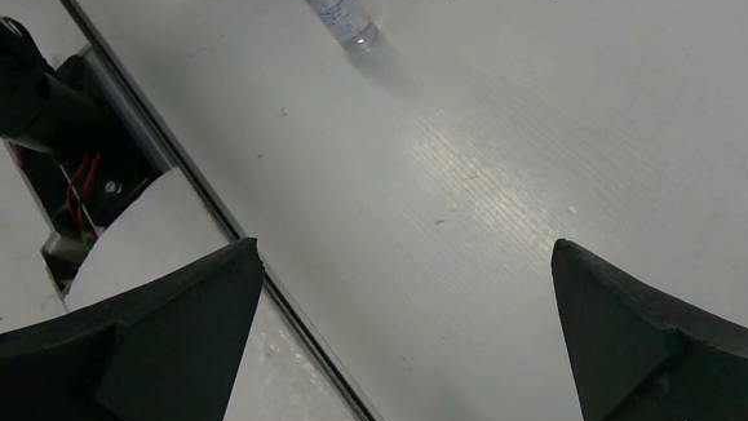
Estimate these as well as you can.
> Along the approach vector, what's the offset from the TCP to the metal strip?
~9.9 in
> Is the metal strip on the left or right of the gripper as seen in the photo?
left
